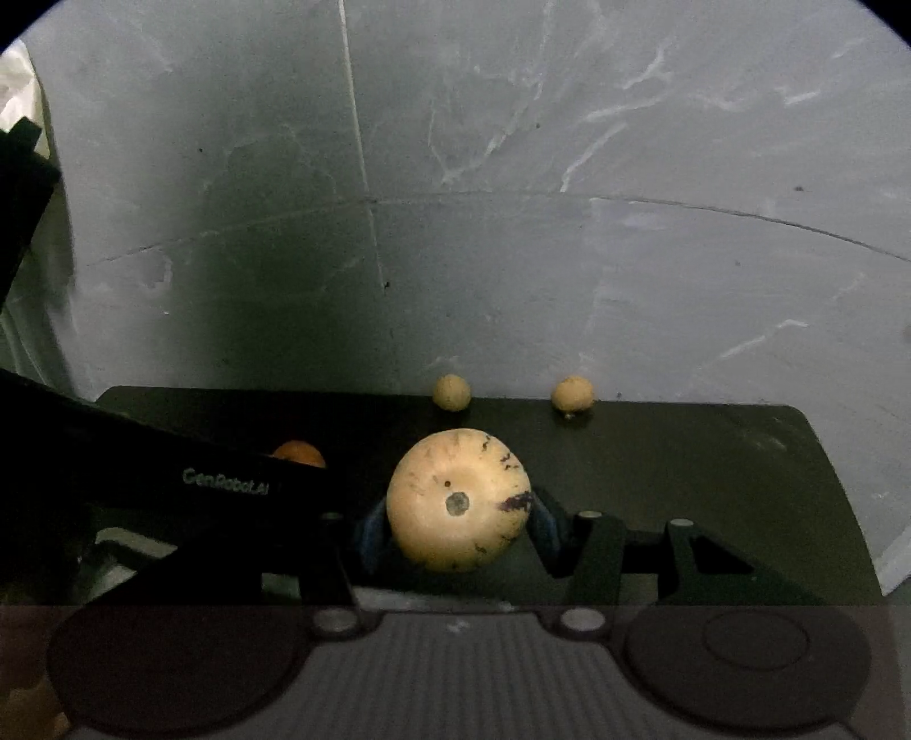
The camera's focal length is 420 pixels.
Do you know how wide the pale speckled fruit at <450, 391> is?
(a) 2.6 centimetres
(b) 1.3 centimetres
a
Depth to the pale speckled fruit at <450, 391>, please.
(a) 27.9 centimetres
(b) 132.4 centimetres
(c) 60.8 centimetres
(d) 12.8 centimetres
a
